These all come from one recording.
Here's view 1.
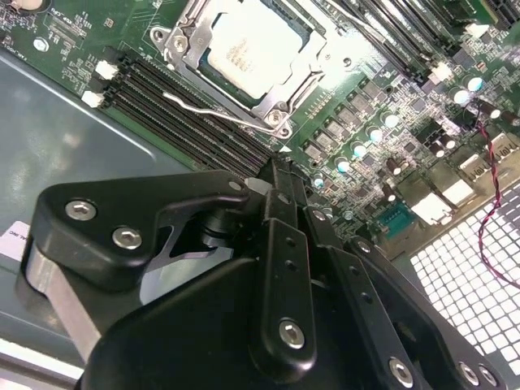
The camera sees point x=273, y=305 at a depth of 6.7 cm.
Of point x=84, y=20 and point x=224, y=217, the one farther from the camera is point x=84, y=20.
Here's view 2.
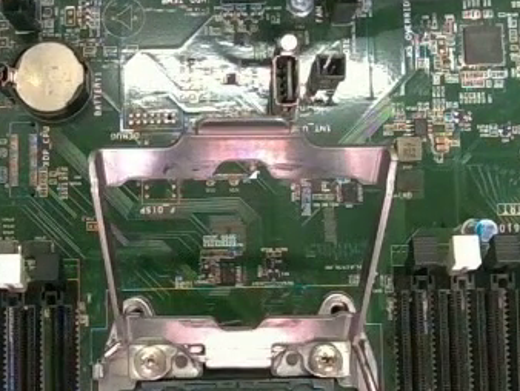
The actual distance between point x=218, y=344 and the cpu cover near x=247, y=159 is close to 5.1 cm.
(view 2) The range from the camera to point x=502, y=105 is 18.0 cm.
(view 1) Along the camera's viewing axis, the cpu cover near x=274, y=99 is 19.3 cm out.
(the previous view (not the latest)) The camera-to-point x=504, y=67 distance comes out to 18.7 cm.
